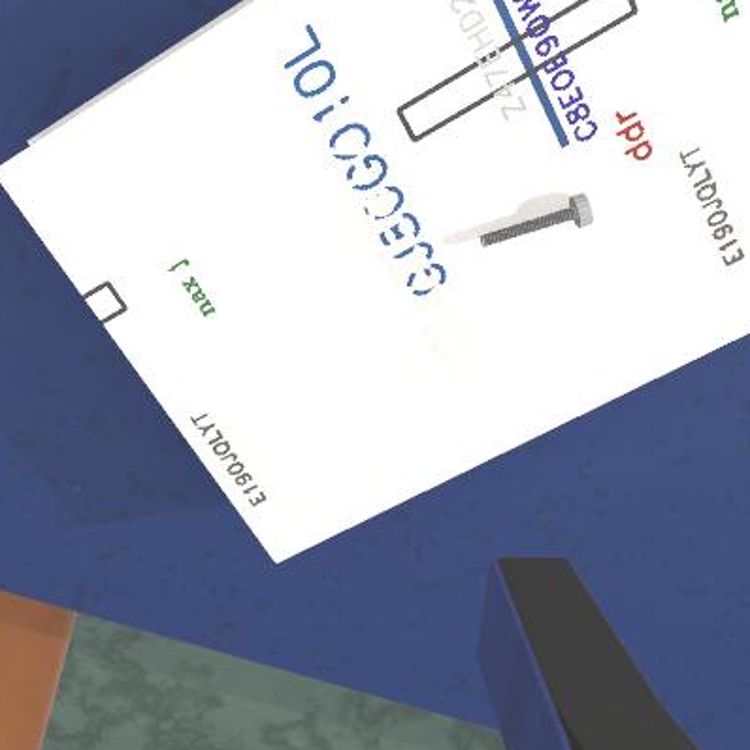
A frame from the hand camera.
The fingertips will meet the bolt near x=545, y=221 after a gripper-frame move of 7.7 cm to the right, 1.1 cm up and 11.0 cm forward.
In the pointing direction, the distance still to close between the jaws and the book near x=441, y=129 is 11.6 cm.
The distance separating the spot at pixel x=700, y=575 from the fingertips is 24.1 cm.
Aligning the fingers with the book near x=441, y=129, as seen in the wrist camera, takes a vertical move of 3.0 cm up.
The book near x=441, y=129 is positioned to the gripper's right.
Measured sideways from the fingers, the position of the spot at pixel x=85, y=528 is 3.8 cm to the left.
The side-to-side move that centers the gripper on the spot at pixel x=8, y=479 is 6.0 cm to the left.
